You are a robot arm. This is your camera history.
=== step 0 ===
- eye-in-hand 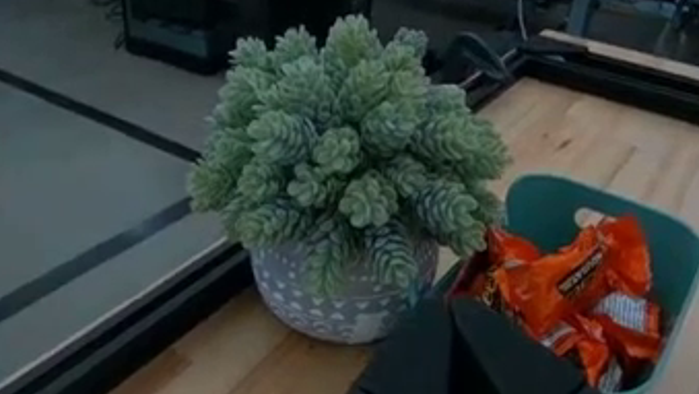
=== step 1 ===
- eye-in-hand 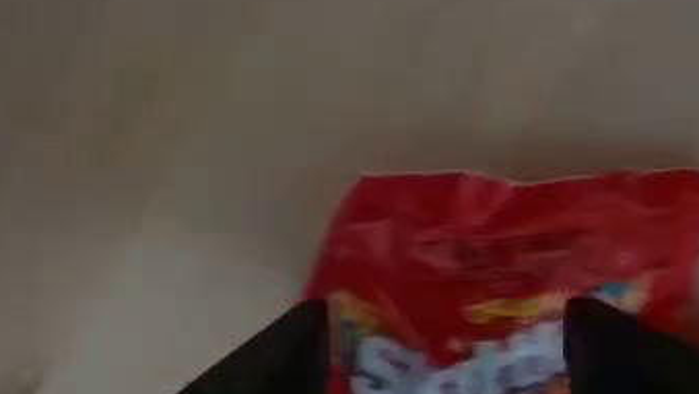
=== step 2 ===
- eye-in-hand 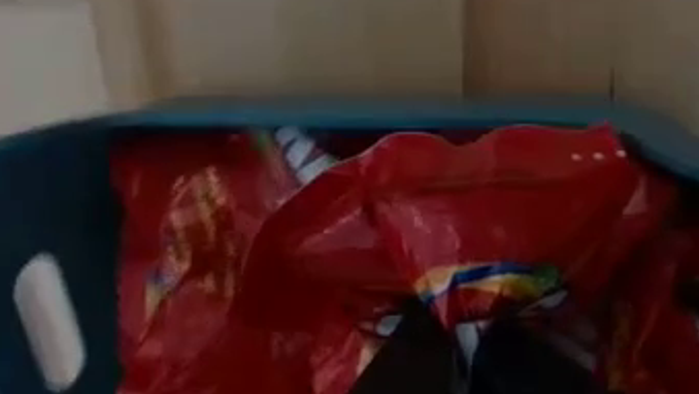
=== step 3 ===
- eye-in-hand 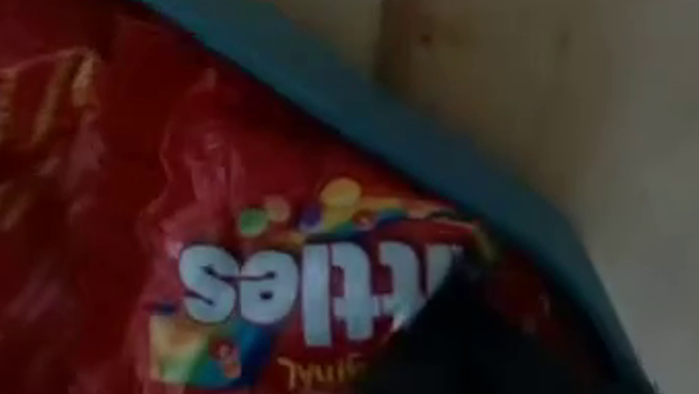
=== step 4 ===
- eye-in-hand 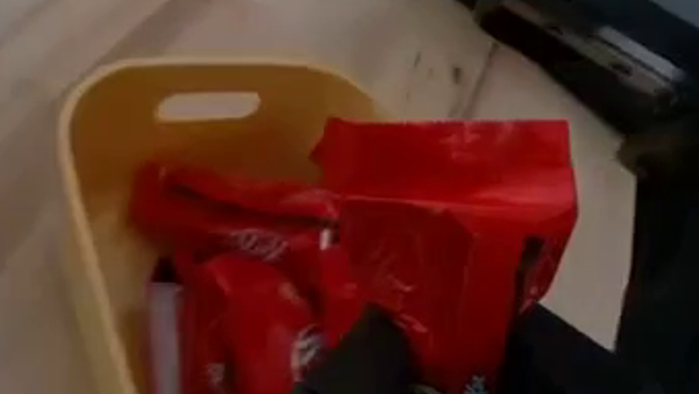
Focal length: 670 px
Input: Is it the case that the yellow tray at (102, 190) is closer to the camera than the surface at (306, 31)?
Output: yes
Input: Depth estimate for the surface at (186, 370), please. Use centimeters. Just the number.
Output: 19.7
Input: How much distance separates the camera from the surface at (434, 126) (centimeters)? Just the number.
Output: 8.8
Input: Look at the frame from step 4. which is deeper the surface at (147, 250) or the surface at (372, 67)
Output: surface at (372, 67)
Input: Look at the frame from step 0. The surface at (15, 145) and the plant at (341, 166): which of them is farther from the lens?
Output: surface at (15, 145)
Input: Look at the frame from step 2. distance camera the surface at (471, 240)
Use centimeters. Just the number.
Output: 9.2
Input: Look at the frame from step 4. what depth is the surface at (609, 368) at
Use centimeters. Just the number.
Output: 7.6
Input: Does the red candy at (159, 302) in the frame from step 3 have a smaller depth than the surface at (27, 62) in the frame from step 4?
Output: yes
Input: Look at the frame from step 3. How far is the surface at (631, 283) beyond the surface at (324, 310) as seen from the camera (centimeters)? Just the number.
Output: 4.4
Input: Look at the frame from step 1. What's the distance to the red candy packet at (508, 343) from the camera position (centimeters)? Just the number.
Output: 12.1
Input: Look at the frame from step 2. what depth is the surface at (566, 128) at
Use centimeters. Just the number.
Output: 9.6
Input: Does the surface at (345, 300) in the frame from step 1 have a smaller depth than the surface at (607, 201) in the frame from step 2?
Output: no
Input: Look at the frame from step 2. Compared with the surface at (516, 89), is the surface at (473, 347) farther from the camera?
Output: no
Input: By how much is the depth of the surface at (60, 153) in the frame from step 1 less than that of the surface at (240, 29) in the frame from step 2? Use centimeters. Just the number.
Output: 4.7
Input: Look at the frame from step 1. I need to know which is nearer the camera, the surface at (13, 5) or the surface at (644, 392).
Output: surface at (644, 392)
